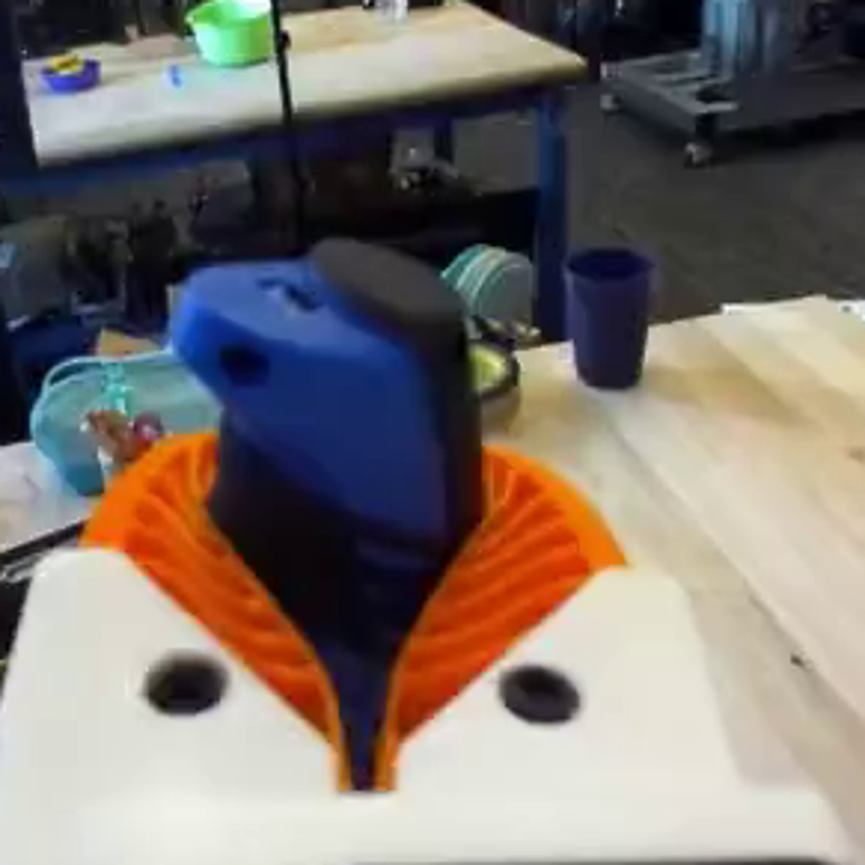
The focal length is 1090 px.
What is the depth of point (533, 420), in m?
0.908
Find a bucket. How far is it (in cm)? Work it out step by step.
Location: (233, 28)
Endpoints: (191, 29), (271, 29)
Size in pixels = 271 - 191 = 80 px
Real size ≈ 18.3 cm
Depth = focal length * real size / size in pixels = 1090 * 18.3 / 80 = 249.3 cm
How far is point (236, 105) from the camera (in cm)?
222.7
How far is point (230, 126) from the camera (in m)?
2.163
